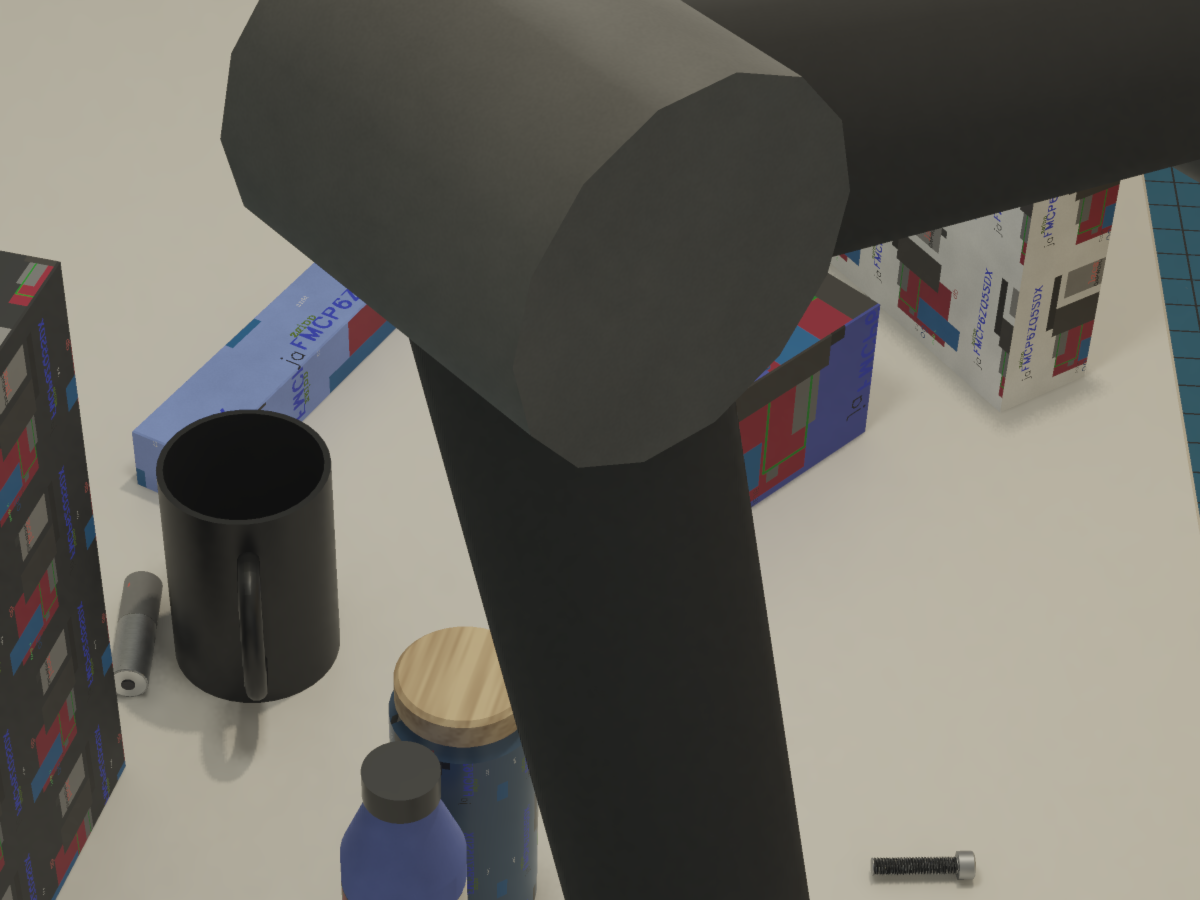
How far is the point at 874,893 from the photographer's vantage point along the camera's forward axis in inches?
46.30

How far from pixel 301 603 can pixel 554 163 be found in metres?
0.747

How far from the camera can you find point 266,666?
1229 millimetres

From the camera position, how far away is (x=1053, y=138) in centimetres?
65.9

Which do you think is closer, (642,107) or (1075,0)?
(642,107)

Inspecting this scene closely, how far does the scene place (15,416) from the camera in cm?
101.8

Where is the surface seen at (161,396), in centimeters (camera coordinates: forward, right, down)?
(141.2, -22.6, -2.8)

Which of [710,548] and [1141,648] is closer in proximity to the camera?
[710,548]

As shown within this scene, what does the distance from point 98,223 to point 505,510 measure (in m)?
0.976

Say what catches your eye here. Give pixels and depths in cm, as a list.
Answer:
- battery [136, 633]: 125.7 cm
- bolt [927, 865]: 117.7 cm

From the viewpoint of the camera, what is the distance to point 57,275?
103.2cm

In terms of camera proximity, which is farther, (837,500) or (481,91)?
(837,500)

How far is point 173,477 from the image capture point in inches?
48.25

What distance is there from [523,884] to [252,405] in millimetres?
327

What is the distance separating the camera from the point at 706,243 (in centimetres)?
52.5

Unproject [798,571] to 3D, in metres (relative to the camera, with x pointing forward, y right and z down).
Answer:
(1.326, 0.096, 0.059)

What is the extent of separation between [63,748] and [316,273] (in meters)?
0.376

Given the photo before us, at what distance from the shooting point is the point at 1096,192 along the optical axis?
1354 millimetres
